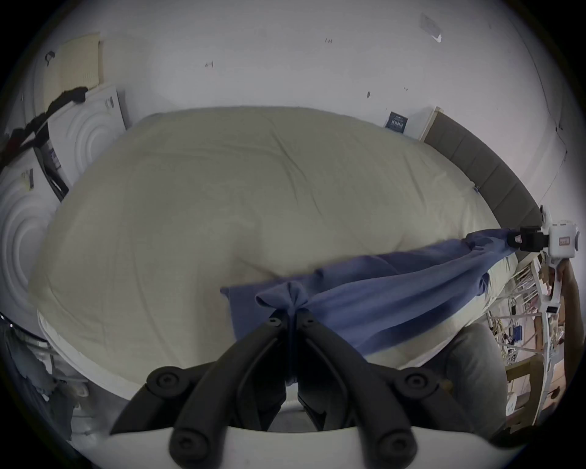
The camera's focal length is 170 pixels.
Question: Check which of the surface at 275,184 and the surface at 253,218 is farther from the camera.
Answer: surface at 275,184

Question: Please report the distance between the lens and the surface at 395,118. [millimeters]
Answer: 942

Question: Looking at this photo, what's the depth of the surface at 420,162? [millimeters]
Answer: 616

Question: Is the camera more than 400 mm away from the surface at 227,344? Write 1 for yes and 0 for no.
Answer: 0

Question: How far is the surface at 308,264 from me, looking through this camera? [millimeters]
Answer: 253

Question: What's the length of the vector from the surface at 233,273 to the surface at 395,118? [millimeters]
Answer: 1427

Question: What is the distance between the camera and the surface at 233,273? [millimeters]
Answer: 228

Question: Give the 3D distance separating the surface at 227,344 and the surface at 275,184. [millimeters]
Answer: 296

